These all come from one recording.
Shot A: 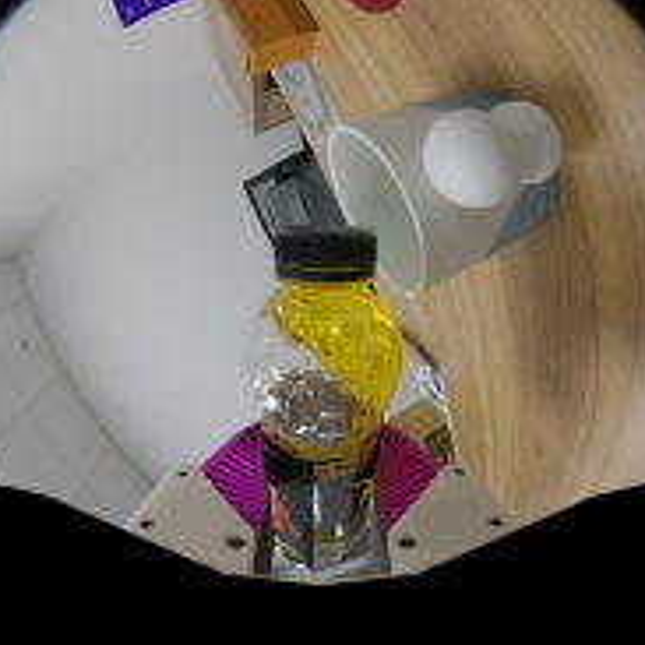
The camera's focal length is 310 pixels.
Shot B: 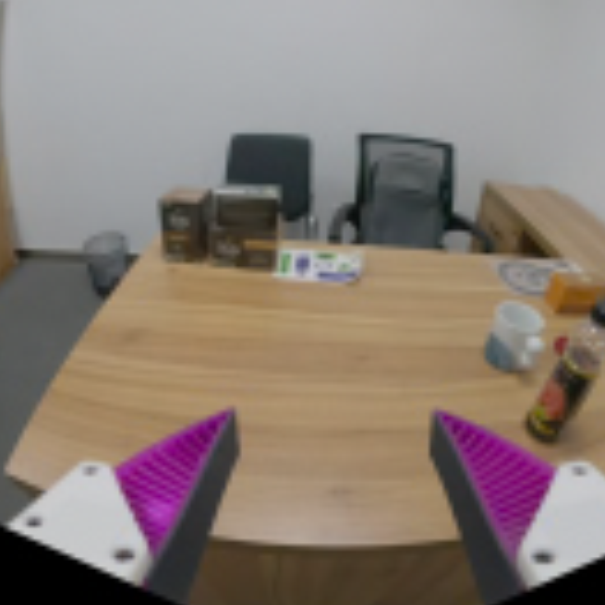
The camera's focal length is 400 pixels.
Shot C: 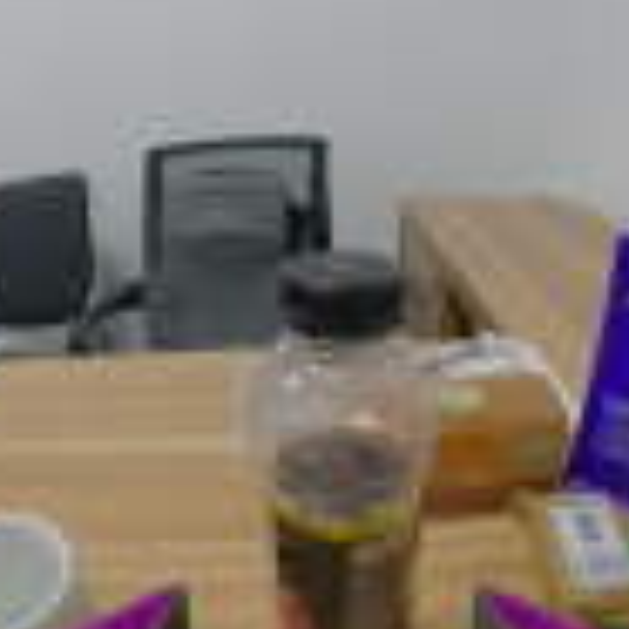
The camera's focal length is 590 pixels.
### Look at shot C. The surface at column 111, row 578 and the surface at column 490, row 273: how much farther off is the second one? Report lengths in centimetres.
Roughly 51.8 cm

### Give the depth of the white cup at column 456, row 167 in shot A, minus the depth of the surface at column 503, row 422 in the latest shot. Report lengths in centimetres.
-30.3 cm

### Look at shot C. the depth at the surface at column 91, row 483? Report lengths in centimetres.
Roughly 44.3 cm

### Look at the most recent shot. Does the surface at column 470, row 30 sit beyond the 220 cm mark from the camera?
No

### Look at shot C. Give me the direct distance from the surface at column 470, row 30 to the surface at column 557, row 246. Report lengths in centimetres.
Roughly 82.5 cm

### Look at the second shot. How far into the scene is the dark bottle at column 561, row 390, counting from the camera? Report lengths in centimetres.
Roughly 45.4 cm

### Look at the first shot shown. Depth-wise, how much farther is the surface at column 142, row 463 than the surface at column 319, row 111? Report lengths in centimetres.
Roughly 152.3 cm

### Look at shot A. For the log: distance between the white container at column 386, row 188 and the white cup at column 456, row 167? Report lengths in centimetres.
Roughly 9.6 cm

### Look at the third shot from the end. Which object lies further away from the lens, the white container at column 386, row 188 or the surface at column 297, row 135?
The surface at column 297, row 135

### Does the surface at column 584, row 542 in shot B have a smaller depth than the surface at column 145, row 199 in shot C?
Yes

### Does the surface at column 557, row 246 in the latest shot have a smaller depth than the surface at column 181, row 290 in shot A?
Yes

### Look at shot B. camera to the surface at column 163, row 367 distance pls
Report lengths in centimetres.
Roughly 62.4 cm

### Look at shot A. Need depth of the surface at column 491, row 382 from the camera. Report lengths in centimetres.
Roughly 29.0 cm

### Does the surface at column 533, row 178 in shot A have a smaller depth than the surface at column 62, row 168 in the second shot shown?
Yes

